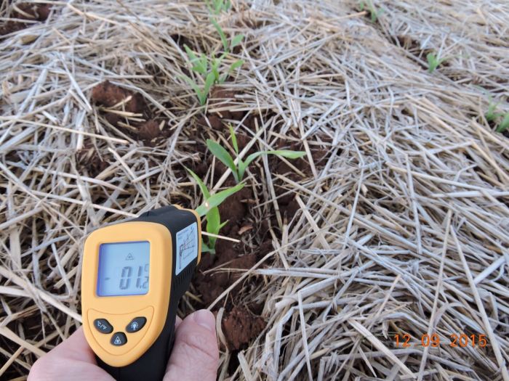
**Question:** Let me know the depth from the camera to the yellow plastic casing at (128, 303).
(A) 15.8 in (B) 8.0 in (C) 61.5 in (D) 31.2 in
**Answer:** (B)

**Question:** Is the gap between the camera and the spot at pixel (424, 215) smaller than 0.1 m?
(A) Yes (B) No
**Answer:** (B)

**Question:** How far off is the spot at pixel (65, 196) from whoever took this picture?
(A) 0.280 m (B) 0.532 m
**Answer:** (A)

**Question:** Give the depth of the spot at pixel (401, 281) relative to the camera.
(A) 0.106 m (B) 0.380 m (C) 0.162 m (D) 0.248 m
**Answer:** (D)

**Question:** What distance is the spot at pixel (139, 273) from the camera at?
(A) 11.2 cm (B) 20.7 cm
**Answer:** (B)

